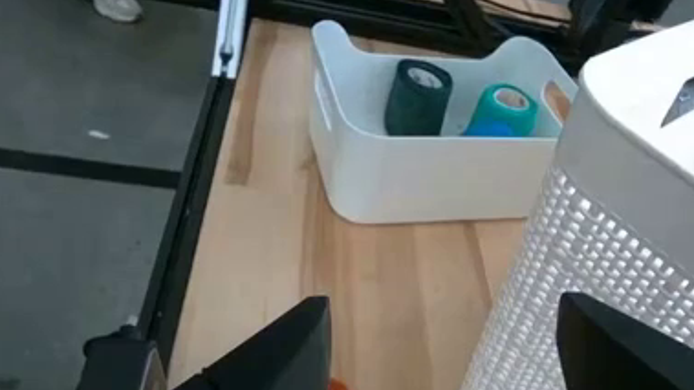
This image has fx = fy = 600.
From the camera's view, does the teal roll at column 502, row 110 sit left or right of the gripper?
right
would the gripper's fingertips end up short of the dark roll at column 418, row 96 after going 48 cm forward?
No
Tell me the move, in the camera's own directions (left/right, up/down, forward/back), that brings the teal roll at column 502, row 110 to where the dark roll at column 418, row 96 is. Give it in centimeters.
left: 6.2; up: 1.2; forward: 0.4
